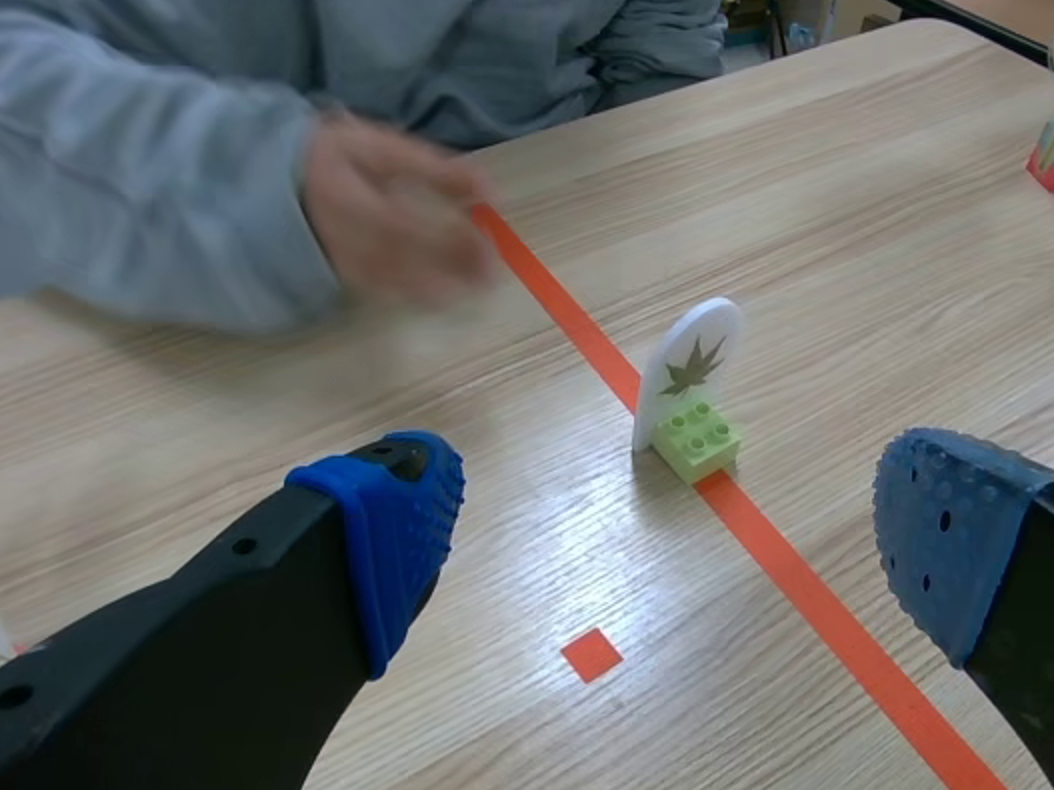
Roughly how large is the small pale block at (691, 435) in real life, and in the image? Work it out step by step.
Real size ~ 3.7 cm
Opposite edges: (673, 414), (720, 468)
Size in the image = sqrt((720 - 673)**2 + (468 - 414)**2) = 72 px
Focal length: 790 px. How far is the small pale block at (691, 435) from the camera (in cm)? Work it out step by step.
Depth = focal length * real size / size in the image = 790 * 3.7 / 72 = 40.6 cm
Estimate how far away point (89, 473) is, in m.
0.403
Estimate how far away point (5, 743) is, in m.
0.060
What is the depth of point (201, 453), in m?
0.413
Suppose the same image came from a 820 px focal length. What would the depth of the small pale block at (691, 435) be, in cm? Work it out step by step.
Depth = focal length * real size / size in the image = 820 * 3.7 / 72 = 42.1 cm
